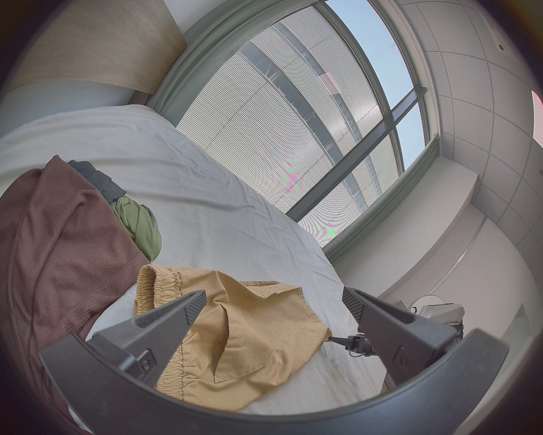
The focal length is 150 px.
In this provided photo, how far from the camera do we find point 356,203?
1.71 metres

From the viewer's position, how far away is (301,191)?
150.8 cm

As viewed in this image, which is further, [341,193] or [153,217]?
[341,193]

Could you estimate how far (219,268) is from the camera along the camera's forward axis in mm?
331

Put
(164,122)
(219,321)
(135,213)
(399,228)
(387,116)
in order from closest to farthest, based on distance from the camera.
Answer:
1. (219,321)
2. (135,213)
3. (164,122)
4. (387,116)
5. (399,228)

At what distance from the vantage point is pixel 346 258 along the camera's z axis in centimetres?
196.3

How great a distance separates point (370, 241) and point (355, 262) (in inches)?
14.65

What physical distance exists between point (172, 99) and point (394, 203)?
8.599 feet

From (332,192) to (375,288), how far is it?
4.581 ft

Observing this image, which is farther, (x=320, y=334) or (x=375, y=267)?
(x=375, y=267)

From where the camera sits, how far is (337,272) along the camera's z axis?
197.1 centimetres

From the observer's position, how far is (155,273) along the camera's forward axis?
123 mm

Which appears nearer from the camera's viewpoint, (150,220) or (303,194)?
(150,220)

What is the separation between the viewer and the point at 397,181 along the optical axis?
1.54 m

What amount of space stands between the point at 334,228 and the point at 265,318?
174.3cm

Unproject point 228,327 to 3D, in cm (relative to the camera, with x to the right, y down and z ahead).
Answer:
(-5.3, 13.7, 15.3)

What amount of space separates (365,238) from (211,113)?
2314mm

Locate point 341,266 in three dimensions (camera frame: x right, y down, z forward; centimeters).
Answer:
(103.0, 71.3, 196.3)

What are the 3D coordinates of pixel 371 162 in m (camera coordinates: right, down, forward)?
(1.171, -0.643, 1.453)

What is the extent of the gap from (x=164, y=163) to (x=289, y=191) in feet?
3.84

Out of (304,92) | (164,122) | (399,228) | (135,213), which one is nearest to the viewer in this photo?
(135,213)

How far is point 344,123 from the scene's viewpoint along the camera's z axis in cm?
118.6

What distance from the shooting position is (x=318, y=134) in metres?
1.19
